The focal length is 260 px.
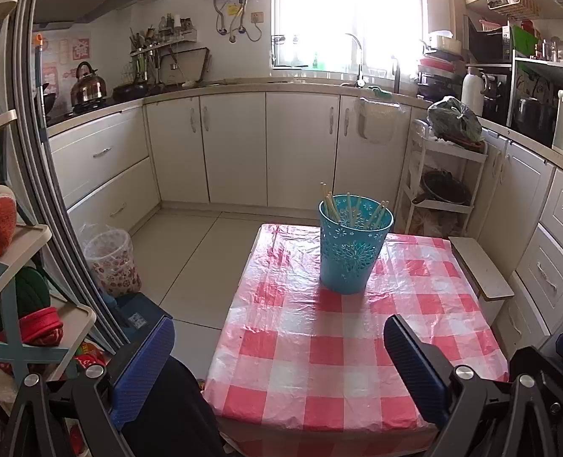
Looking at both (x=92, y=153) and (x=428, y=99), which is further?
(x=428, y=99)

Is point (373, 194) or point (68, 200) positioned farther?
point (373, 194)

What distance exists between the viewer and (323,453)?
29.2 centimetres

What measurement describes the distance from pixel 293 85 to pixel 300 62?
2.072ft

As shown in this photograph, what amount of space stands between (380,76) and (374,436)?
1949 millimetres

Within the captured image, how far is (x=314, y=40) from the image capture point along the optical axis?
57.94 inches

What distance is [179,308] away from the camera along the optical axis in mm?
979

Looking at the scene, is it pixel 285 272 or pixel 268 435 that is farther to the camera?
pixel 285 272

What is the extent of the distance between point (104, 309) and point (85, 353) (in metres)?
0.19

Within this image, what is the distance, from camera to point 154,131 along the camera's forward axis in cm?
137.3

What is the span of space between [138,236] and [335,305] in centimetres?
135.0

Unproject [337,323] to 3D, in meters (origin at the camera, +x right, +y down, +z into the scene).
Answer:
(0.100, 0.167, 0.430)

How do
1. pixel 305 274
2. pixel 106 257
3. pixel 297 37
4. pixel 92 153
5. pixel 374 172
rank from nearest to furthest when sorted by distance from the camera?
pixel 305 274, pixel 106 257, pixel 92 153, pixel 374 172, pixel 297 37

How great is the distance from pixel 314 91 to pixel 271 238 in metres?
0.90

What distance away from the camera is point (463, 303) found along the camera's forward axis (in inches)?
17.45

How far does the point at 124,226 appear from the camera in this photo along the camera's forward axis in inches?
50.64

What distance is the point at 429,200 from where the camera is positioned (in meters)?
1.07

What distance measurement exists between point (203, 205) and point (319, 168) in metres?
0.77

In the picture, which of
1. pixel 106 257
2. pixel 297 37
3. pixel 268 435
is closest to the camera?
pixel 268 435

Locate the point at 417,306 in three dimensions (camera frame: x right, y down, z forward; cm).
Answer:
(27.5, 15.2, 45.7)

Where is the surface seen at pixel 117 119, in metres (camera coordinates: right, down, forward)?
(-0.862, -0.594, 1.092)

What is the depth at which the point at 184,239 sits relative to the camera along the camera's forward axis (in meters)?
1.39

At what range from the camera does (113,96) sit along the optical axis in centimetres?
128.3
